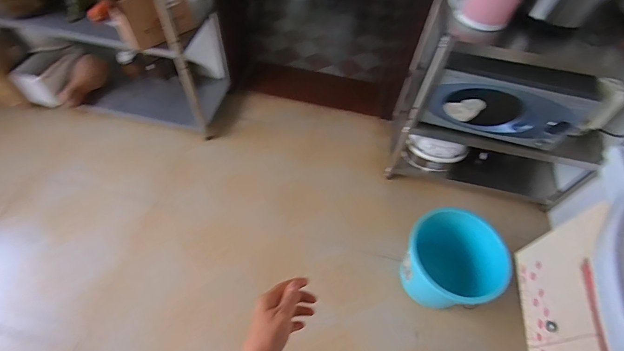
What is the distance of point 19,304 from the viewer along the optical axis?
1.344 metres

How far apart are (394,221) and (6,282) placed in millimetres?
1715

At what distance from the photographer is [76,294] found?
1.461 m

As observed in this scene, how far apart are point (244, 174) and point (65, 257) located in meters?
0.904

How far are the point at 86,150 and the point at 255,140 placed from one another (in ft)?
2.852

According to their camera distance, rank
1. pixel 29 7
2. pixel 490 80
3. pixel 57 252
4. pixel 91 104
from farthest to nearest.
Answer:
pixel 91 104 → pixel 57 252 → pixel 29 7 → pixel 490 80

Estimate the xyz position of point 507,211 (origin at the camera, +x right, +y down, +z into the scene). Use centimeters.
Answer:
(94.3, 17.1, 161.0)

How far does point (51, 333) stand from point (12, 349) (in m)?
0.126

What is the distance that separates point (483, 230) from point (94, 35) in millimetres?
1814

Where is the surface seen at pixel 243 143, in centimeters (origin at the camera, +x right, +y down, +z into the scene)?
(-37.9, -18.0, 185.9)

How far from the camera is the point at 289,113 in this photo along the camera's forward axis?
1.836 metres

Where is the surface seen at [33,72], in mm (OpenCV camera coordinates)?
(-1355, -501, 1626)

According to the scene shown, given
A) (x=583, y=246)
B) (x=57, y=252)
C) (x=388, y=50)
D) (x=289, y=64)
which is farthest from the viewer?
(x=289, y=64)

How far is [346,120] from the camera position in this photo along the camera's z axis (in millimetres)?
1770

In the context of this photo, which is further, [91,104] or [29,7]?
[91,104]

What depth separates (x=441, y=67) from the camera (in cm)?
111.4

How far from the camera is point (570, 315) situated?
0.876 metres

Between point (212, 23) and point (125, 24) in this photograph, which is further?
point (212, 23)

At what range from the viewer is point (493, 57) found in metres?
1.023

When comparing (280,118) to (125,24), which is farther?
(280,118)

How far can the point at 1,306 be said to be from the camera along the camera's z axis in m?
1.319

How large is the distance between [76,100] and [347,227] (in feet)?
5.094

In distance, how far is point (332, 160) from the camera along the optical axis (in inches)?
70.16
